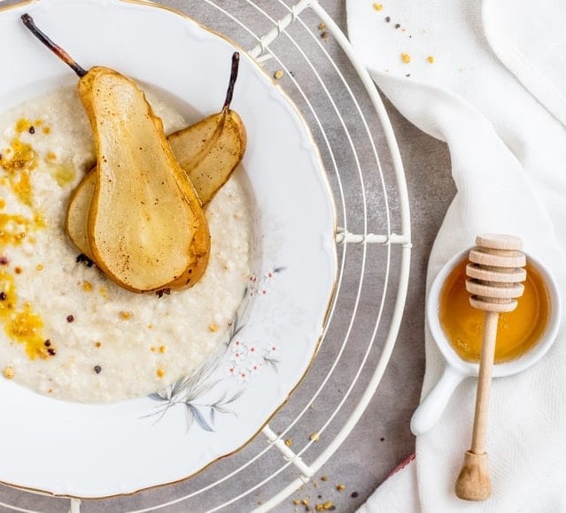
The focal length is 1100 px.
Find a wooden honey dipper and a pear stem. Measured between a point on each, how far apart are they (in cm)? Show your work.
Wooden honey dipper: at (490, 298), depth ~ 53.5 cm
Pear stem: at (52, 45), depth ~ 49.4 cm
Offset in the image plane ~ 23.4 cm
Depth offset = 53.5 - 49.4 = 4.1 cm
Distance = sqrt(offset in the image plane**2 + depth offset**2) = sqrt(23.4**2 + 4.1**2) = 23.8 cm
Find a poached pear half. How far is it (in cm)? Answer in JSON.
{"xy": [140, 193], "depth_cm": 50.1}
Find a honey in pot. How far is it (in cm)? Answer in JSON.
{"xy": [508, 325], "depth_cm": 56.5}
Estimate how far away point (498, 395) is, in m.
0.569
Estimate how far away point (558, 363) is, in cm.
56.3
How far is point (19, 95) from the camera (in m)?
0.514
